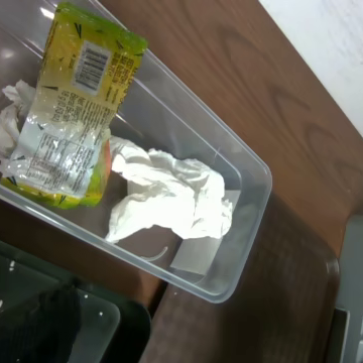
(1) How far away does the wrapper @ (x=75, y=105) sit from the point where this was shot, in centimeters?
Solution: 22.9 cm
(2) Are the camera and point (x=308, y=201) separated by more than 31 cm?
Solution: yes
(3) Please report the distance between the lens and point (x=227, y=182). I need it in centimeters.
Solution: 32.3 cm
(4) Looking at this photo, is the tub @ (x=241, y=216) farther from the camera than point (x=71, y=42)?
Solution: yes
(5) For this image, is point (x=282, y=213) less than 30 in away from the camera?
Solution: yes
